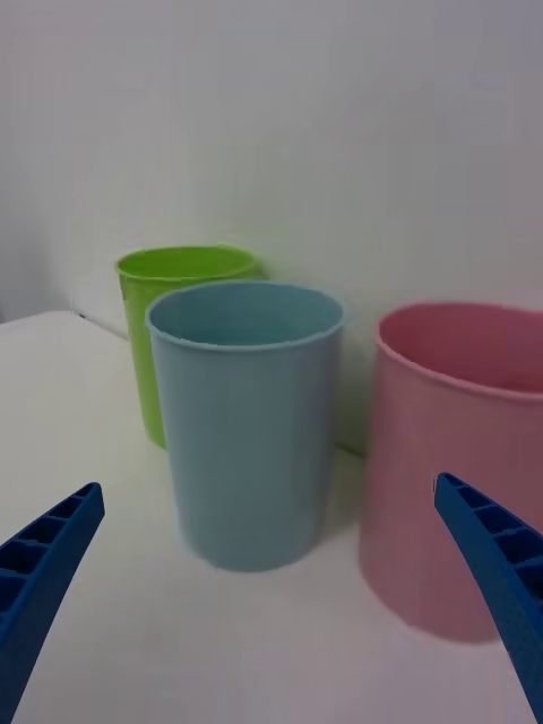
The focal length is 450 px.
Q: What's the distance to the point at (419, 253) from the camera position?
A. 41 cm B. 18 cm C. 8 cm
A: A. 41 cm
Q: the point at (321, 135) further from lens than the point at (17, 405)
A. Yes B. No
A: B. No
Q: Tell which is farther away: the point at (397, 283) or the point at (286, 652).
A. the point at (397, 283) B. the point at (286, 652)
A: A. the point at (397, 283)
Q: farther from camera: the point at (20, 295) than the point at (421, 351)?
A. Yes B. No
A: A. Yes
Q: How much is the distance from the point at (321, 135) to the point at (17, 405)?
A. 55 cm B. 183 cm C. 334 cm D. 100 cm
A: A. 55 cm
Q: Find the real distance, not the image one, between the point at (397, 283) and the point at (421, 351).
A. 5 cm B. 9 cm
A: B. 9 cm
